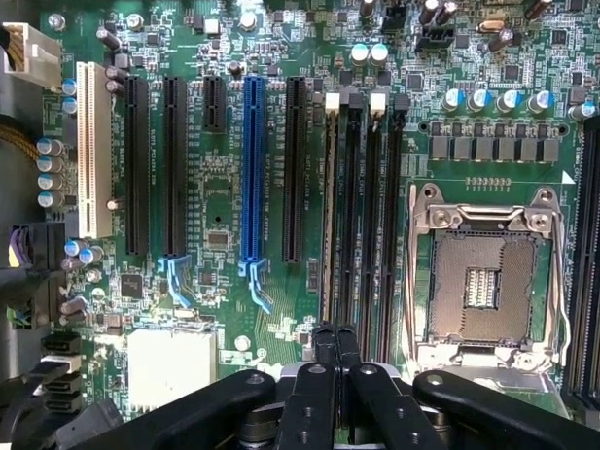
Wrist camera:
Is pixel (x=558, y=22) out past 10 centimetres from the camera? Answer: yes
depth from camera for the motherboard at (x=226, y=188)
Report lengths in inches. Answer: 7.8 inches
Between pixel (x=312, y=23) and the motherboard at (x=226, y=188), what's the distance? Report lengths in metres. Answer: 0.092 metres
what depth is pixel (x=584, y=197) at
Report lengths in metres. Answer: 0.181 metres
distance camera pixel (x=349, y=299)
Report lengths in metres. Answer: 0.194 metres
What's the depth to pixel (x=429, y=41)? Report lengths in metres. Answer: 0.176 metres
